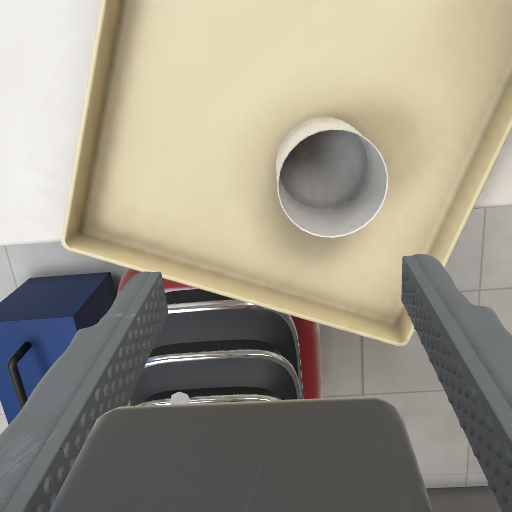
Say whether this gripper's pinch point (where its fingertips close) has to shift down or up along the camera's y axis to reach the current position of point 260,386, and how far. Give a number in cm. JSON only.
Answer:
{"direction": "down", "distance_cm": 23.6}

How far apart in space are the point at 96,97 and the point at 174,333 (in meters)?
0.696

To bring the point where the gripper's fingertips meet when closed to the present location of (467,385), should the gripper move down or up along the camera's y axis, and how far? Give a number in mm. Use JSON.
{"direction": "down", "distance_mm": 17}

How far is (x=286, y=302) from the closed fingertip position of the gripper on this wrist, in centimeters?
22.5

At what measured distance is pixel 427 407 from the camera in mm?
1374

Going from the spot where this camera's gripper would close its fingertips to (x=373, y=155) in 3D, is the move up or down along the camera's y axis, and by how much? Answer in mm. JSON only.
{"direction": "up", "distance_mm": 78}

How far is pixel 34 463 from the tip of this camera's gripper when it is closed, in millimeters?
97

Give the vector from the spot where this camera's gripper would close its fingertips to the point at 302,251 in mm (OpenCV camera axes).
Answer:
(29, -14, 227)

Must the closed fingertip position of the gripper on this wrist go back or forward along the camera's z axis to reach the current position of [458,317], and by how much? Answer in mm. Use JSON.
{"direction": "back", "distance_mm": 48}

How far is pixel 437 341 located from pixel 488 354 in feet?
0.065

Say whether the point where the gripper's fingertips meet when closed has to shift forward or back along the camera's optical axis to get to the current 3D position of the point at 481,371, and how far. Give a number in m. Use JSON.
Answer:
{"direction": "back", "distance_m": 0.067}

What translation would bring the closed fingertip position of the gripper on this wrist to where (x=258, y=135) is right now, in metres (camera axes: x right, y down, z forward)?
(-0.007, -0.100, 0.196)

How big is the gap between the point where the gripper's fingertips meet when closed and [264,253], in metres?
0.229

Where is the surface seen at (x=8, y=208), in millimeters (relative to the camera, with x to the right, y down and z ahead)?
(-200, -38, 395)

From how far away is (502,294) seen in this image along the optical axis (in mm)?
1244

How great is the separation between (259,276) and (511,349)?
0.992 ft

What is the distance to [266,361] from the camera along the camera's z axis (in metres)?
0.933

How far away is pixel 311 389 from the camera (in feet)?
3.595

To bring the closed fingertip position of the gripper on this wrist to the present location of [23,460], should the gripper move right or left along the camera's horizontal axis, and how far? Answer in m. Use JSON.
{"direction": "left", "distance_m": 0.051}

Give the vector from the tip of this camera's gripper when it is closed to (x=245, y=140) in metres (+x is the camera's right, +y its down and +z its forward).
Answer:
(-0.016, -0.097, 0.198)
